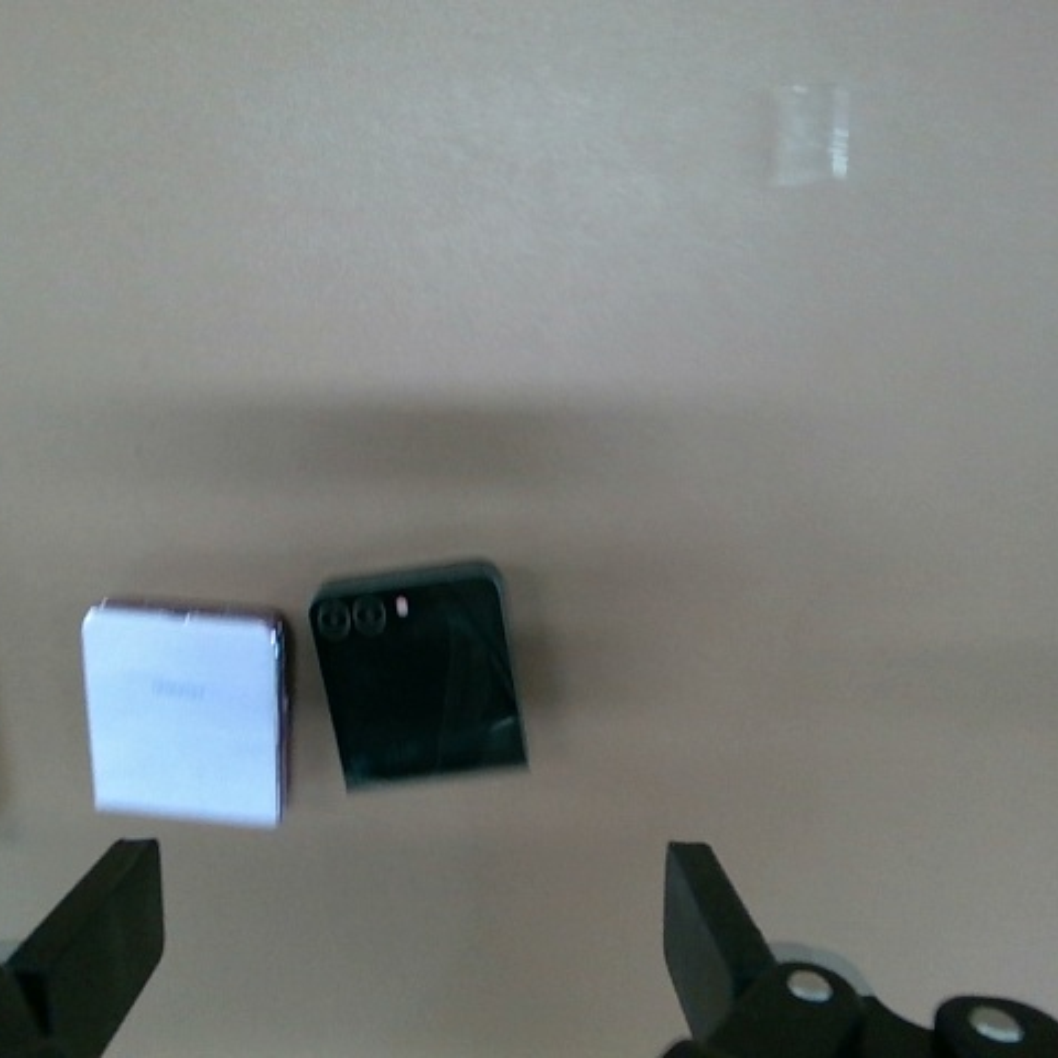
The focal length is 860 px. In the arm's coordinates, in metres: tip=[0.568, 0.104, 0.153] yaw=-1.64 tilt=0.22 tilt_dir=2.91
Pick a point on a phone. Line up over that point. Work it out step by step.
Phone: pixel (413, 640)
Going straight down, the gripper lands at: (452, 584)
Error right in the image ≈ -0.016 m
Error up in the image ≈ -0.021 m
Image right, in the arm's axes = (cos(yaw), sin(yaw)) = (cos(-1.64), sin(-1.64)) = (-0.069, -0.998)
Image up, in the arm's axes = (-sin(yaw), cos(yaw)) = (0.998, -0.069)
Move = error right × image right + error up × image up = -0.016 × (-0.069, -0.998) + (-0.021) × (0.998, -0.069) = (-0.020, 0.017) m
Goal = tip + move = (0.568, 0.104) + (-0.020, 0.017) = (0.548, 0.121) m
Distance to move = √((-0.020)² + 0.017²) = 0.026 m
Already lined up (within 0.02 m)? 0.026 ≥ 0.02, so no
